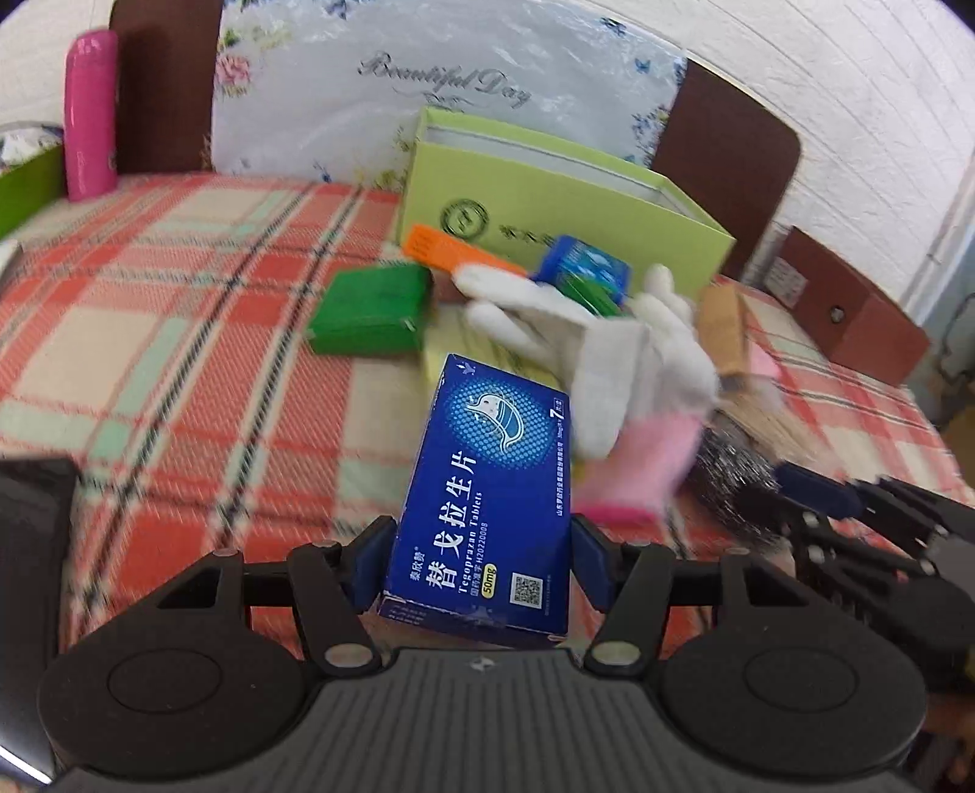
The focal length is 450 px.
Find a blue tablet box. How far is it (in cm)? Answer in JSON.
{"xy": [479, 565], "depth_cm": 12.2}
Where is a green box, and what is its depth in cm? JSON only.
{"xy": [506, 188], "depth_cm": 29.7}
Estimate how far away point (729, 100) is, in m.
0.370
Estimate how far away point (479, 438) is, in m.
0.151
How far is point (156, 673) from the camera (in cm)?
4.5
